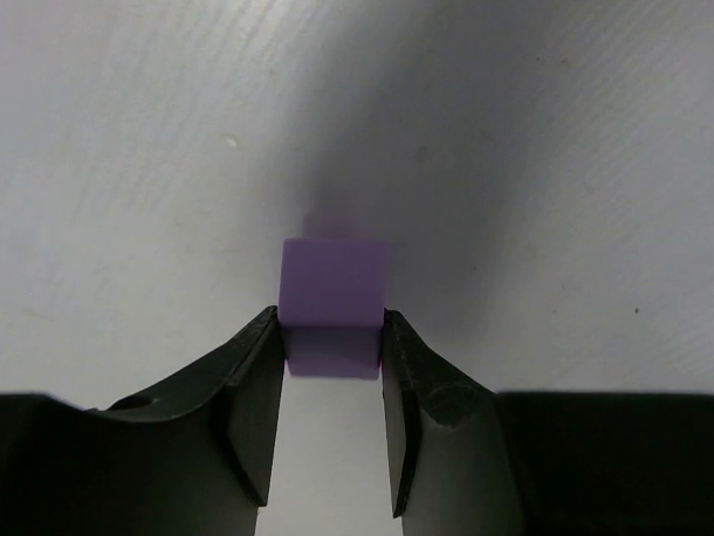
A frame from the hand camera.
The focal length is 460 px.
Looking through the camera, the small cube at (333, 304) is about 132 mm away.
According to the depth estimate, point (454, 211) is 142 mm from the camera.
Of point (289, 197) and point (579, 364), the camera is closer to point (289, 197).
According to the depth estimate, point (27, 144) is 139 mm from the camera.
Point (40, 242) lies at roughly 162 mm from the camera.
